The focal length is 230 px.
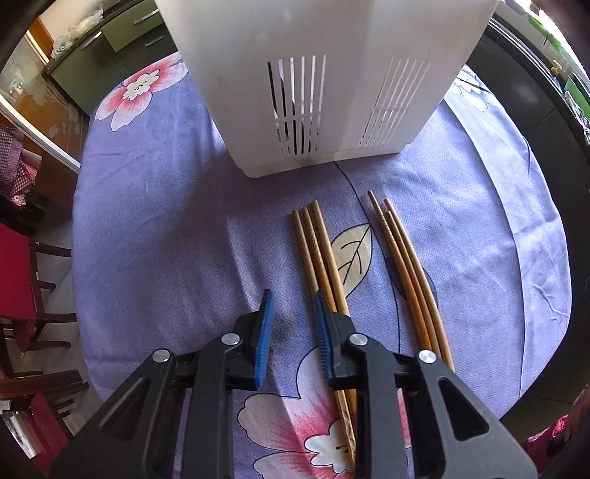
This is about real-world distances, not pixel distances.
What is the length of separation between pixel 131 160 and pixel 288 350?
0.222 metres

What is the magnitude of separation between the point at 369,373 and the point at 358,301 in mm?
81

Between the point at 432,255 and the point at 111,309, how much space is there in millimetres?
261

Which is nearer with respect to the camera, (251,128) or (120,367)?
(251,128)

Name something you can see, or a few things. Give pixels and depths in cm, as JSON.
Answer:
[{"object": "white slotted utensil holder", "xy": [325, 81], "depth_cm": 8.0}]

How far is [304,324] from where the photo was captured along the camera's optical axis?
0.449 feet

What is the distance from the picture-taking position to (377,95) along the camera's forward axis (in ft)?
0.303

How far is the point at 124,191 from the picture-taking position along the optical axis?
6.48 inches

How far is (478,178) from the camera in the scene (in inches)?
6.17

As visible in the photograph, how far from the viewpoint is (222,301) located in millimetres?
141

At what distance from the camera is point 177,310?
0.459 ft

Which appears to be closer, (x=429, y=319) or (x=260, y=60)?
(x=260, y=60)

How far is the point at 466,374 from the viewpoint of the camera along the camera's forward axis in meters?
0.120

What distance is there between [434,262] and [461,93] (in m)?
0.241

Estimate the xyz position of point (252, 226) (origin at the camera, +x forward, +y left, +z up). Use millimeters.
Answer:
(152, 27, 10)

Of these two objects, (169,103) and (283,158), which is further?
(169,103)

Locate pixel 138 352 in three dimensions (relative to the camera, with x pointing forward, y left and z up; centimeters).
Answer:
(13.3, 12.3, -8.8)

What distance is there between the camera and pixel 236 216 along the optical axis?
0.503 ft
